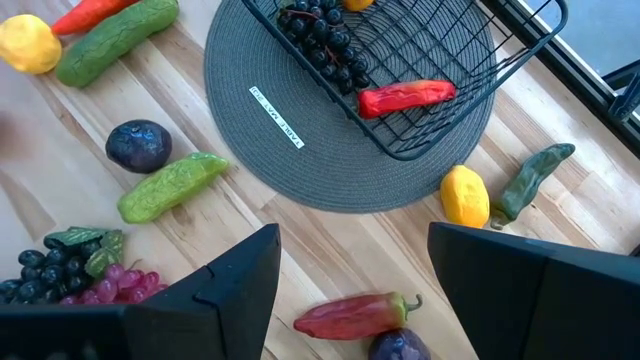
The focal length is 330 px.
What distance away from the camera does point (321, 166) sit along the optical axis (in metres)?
0.399

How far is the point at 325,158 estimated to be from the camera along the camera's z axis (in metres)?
0.400

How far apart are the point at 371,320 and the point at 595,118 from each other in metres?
0.387

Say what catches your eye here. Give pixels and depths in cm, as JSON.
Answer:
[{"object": "dark green pepper", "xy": [536, 179], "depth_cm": 37.5}, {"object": "lemon", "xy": [463, 195], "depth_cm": 35.4}]

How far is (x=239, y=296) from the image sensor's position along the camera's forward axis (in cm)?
6.7

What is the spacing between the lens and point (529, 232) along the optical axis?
400 mm

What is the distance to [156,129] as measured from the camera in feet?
1.177

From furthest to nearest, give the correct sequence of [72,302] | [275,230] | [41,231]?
[41,231] → [72,302] → [275,230]

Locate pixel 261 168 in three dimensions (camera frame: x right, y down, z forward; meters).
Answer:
(-0.079, -0.015, 0.395)

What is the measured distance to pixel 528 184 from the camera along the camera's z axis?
372 millimetres

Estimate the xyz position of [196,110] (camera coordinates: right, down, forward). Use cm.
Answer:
(-16.2, -8.8, 40.2)

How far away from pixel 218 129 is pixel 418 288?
1.019 ft

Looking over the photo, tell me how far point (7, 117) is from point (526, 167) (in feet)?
2.063

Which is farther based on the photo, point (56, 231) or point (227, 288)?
point (56, 231)

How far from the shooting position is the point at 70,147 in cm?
39.1

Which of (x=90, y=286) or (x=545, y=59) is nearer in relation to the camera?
(x=90, y=286)

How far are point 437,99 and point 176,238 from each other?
1.149 ft

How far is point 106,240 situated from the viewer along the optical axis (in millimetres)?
355
